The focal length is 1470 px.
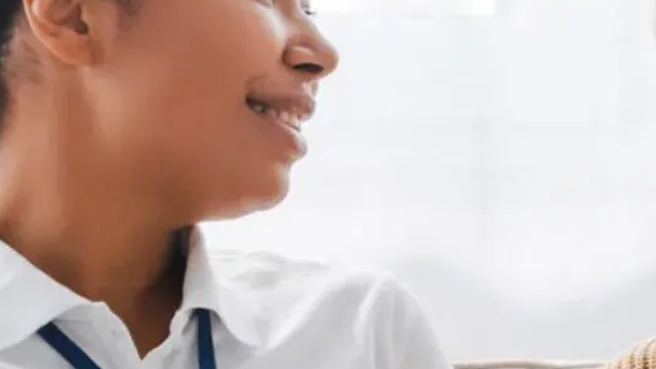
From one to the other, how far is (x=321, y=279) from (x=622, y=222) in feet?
2.31

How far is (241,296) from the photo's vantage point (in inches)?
50.0

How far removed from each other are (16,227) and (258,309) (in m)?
0.21

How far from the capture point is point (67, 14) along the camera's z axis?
1.18 m

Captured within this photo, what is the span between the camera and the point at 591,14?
6.20 feet

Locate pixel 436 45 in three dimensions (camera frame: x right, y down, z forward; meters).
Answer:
(0.14, -0.17, 1.84)

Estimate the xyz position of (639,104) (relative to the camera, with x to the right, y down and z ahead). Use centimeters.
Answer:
(41, -11, 190)

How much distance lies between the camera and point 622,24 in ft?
6.22

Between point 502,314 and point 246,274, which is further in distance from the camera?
point 502,314

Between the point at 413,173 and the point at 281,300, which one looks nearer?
the point at 281,300

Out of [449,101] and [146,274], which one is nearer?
[146,274]

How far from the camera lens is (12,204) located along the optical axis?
1.24m

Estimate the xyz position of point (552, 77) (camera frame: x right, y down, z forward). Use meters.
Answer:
(0.29, -0.14, 1.88)

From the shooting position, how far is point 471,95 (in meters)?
1.85

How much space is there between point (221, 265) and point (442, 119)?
57cm

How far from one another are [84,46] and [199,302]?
222 millimetres

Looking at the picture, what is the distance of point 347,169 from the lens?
182cm

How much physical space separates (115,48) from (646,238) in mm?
957

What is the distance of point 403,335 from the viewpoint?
127 cm

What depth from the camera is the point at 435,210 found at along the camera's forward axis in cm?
184

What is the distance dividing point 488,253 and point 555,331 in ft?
0.46
